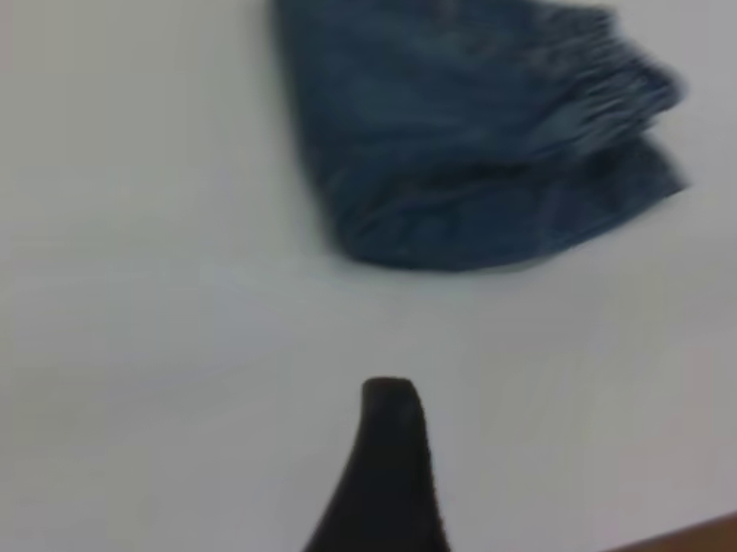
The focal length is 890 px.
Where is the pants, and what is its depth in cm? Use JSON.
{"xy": [466, 121], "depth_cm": 59.3}
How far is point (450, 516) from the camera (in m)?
0.489
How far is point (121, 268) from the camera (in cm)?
52.8
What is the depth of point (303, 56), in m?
0.618
